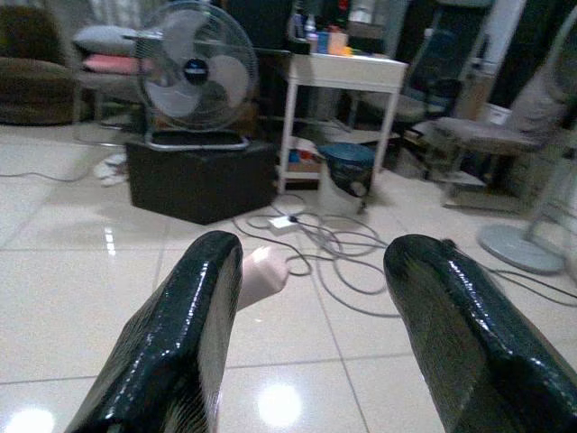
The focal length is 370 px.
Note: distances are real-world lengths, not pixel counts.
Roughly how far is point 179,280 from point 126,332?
0.50 inches

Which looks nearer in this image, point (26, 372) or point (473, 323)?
point (473, 323)

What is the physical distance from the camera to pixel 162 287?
0.071m

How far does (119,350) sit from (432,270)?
61 mm

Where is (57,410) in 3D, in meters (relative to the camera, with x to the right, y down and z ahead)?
(-0.480, 0.413, 0.768)

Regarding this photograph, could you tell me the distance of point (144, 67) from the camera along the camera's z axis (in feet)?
4.159

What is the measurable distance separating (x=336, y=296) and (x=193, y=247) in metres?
1.117

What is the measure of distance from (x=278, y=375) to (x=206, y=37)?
109.0cm

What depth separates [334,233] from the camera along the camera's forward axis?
58.31 inches

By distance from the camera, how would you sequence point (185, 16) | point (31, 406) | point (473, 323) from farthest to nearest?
point (185, 16) → point (31, 406) → point (473, 323)

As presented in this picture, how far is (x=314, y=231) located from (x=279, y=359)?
63.4cm

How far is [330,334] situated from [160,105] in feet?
3.157

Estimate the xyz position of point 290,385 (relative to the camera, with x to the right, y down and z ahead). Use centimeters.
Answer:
(0.7, 41.5, 87.8)

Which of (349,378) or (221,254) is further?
(349,378)

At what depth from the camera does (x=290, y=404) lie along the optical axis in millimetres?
838

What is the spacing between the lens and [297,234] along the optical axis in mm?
1443

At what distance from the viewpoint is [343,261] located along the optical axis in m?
1.329

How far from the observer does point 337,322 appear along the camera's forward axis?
106.2 cm

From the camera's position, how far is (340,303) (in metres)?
1.134

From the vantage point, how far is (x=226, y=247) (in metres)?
0.087

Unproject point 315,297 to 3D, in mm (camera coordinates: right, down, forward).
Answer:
(88, 265, 1146)

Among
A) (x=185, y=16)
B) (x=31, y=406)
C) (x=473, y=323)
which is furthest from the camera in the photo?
(x=185, y=16)

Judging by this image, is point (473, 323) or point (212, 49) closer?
point (473, 323)
